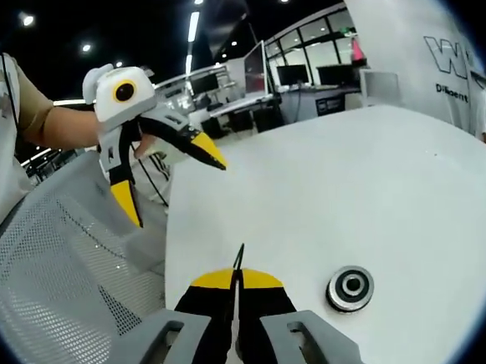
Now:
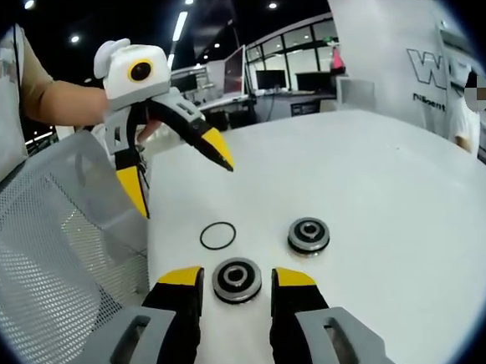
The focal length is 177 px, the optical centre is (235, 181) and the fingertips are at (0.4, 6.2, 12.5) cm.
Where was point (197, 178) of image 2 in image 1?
[214, 187]
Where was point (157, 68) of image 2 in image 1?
[140, 87]
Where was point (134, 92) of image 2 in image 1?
[122, 112]
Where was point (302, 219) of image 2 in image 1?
[344, 268]
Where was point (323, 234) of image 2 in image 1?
[367, 290]
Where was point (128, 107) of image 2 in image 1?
[119, 126]
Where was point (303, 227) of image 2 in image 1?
[345, 281]
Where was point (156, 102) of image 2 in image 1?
[145, 117]
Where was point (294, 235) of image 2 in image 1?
[334, 291]
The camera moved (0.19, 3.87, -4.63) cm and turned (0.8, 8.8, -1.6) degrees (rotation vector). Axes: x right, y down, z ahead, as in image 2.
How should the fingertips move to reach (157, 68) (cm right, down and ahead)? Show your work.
Same point in image 1: (140, 87)
Lens distortion: too large to triangulate
Estimated depth ≈ 14.4 cm
Right of the camera ≈ -8.1 cm
Down from the camera ≈ -11.7 cm
From the fingertips = (right, down, depth) − fingertips = (-8.1, -11.7, 14.4) − (0.4, 6.2, 12.5) = (-8.5, -17.9, 1.9) cm
Is that point where the fingertips would close? no
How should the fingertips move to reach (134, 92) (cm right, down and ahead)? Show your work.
Same point in image 1: (122, 112)
Lens distortion: too large to triangulate
Estimated depth ≈ 14.5 cm
Right of the camera ≈ -10.5 cm
Down from the camera ≈ -9.3 cm
From the fingertips = (right, down, depth) − fingertips = (-10.5, -9.3, 14.5) − (0.4, 6.2, 12.5) = (-10.9, -15.5, 2.0) cm
Is that point where the fingertips would close? no
